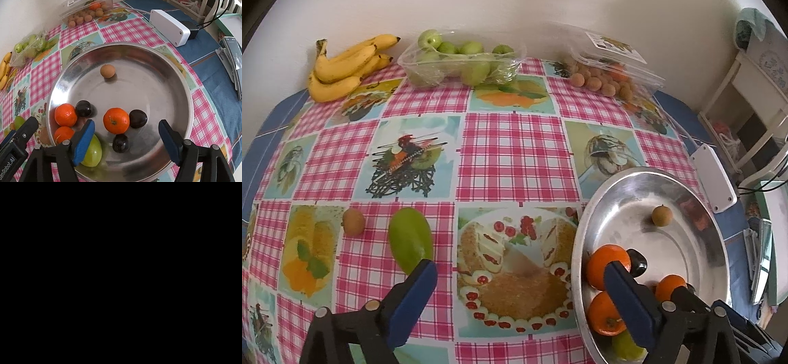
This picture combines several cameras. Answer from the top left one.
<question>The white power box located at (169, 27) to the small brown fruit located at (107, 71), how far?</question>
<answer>About 16.7 cm.</answer>
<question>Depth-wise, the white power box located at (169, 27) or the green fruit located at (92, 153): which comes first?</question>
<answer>The green fruit.</answer>
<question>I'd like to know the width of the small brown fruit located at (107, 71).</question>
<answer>About 2.7 cm.</answer>
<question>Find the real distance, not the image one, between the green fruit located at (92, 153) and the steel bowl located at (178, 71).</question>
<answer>About 16.7 cm.</answer>
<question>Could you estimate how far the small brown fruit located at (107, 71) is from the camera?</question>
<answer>About 17.3 cm.</answer>
